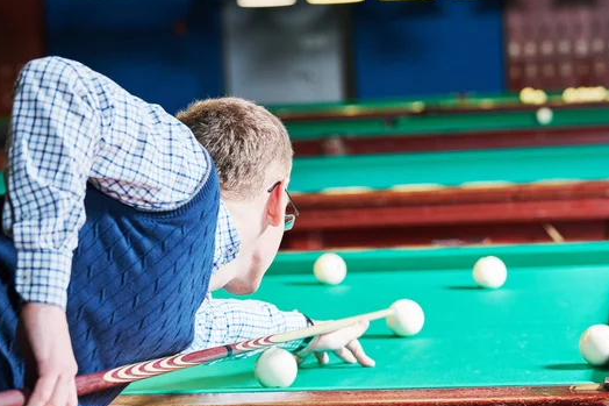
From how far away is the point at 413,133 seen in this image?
6.09m

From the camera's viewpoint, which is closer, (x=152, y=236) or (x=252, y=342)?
(x=152, y=236)

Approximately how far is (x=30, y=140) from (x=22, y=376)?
34 centimetres

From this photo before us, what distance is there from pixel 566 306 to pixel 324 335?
69 cm

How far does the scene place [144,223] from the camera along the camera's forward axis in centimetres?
144

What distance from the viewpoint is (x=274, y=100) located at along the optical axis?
1135 cm

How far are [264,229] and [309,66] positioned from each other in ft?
31.5

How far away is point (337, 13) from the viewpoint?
11.2 meters

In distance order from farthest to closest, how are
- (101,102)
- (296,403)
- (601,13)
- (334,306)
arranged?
(601,13)
(334,306)
(296,403)
(101,102)

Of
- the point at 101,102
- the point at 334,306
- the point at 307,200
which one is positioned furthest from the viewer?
the point at 307,200

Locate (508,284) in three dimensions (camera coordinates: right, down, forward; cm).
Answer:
(52, 21, 268)

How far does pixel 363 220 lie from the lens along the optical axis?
394 cm

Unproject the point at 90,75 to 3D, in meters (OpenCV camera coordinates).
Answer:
(-0.27, -0.16, 1.33)

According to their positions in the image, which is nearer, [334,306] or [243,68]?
[334,306]

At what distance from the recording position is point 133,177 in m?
1.37

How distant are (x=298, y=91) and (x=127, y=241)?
32.7 feet

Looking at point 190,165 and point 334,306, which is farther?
point 334,306

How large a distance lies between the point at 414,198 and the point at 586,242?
97 centimetres

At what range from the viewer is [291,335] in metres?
1.79

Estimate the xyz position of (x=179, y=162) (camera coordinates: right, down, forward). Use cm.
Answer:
(-17, -6, 143)

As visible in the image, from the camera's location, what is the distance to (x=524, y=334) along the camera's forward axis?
2090mm

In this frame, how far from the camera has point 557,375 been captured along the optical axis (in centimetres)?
172

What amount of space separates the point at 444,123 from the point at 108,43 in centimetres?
590
